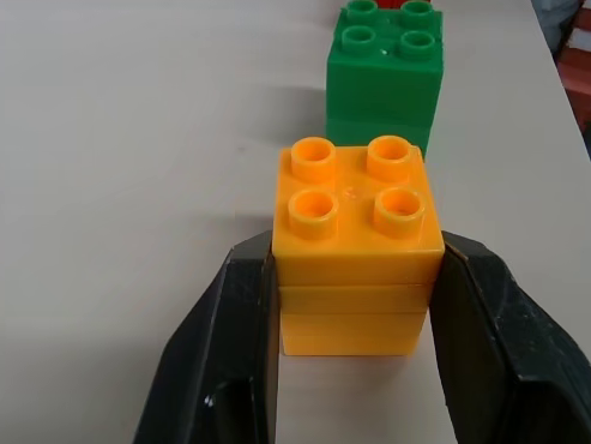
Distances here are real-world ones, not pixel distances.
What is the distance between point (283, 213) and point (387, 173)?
2.3cm

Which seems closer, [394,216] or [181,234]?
[394,216]

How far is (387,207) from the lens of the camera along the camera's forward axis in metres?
0.09

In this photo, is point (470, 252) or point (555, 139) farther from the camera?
point (555, 139)

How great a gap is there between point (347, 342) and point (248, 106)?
0.10m

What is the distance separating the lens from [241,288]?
77mm

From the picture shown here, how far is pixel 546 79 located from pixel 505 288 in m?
0.14

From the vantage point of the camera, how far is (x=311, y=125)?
0.16 metres

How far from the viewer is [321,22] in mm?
198

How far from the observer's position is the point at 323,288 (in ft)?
0.30

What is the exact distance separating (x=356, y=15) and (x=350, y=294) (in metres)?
0.09

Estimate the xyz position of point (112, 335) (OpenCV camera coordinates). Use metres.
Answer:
(-0.042, 0.026, 0.109)

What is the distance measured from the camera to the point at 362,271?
8.7 centimetres

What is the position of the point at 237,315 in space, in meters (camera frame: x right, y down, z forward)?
(-0.008, 0.014, 0.070)

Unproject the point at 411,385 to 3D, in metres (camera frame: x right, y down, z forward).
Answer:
(0.024, 0.033, 0.095)

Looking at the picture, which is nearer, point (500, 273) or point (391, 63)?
point (500, 273)

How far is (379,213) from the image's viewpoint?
3.35 inches

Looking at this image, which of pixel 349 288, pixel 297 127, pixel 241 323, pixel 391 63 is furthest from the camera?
pixel 297 127

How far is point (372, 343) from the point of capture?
9.6 cm

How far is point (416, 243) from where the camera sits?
0.276ft

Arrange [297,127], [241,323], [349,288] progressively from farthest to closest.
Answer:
[297,127] > [349,288] > [241,323]

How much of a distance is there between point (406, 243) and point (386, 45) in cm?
6.8

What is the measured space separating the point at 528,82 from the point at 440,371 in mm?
129
